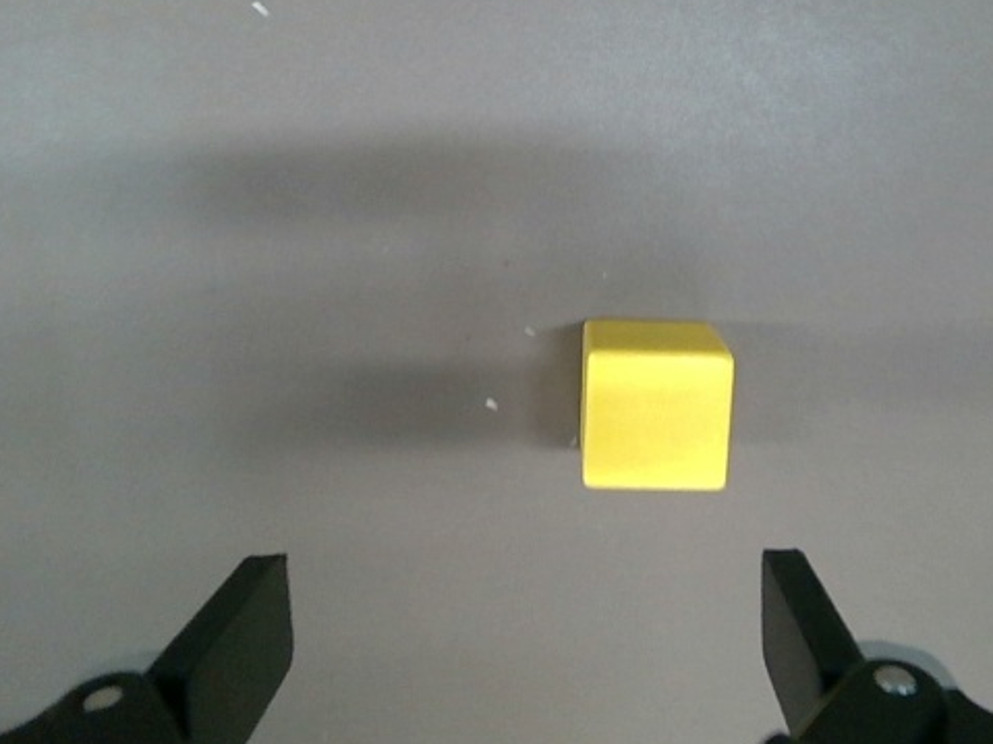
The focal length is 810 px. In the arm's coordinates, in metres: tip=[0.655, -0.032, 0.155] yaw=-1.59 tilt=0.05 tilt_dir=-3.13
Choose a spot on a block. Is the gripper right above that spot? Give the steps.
Block: pixel (658, 407)
Where the gripper would land: (547, 360)
Offset right in the image ~ 0.038 m
Offset up in the image ~ -0.003 m
Image right, in the arm's axes = (cos(yaw), sin(yaw)) = (cos(-1.59), sin(-1.59)) = (-0.019, -1.000)
Image up, in the arm's axes = (-sin(yaw), cos(yaw)) = (1.000, -0.019)
Move = offset right * image right + offset up * image up = 0.038 * (-0.019, -1.000) + (-0.003) * (1.000, -0.019) = (-0.004, -0.038) m
New position = tip + move = (0.655, -0.032) + (-0.004, -0.038) = (0.651, -0.070) m
Length of the move = sqrt((-0.004)**2 + (-0.038)**2) = 0.038 m
Lined up (within 0.02 m)? 0.038 >= 0.02, so no
